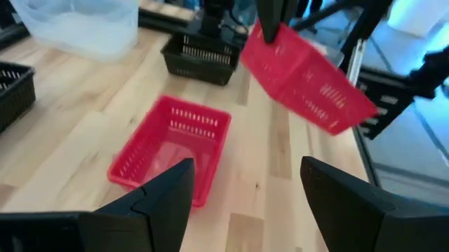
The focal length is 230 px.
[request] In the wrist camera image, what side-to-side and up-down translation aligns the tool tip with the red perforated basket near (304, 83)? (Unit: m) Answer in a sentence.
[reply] In the plane perpendicular to the gripper's axis, the tool must move to align with the red perforated basket near (304, 83) by 0.061 m right and 0.023 m up.
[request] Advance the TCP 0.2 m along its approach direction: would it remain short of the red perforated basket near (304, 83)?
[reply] no
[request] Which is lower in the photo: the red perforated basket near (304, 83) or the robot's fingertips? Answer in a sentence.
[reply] The robot's fingertips are lower in the photo.
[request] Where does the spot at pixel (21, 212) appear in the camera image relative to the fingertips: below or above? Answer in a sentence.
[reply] In the camera image, the spot at pixel (21, 212) is below the fingertips.
